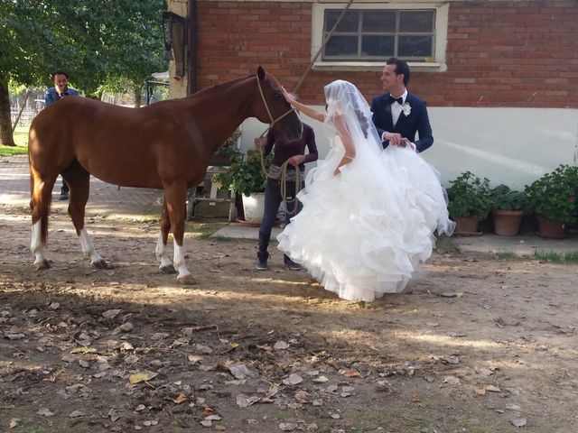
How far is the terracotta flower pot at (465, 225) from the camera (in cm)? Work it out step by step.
Edge pixels: (455, 225), (478, 225)
Real size: about 32.0 cm
Size in pixels = 478 - 455 = 23 px
Focal length: about 590 px
Depth = focal length * real size / size in pixels = 590 * 32.0 / 23 = 820.9 cm
